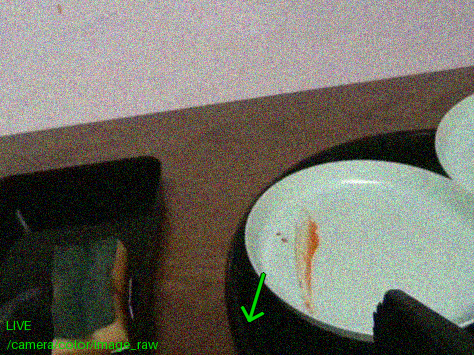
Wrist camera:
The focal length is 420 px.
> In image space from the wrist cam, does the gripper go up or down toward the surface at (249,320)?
Down
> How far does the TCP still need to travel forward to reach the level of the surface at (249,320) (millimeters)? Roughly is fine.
136 mm
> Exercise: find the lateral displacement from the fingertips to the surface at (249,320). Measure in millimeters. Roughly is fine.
25 mm to the right
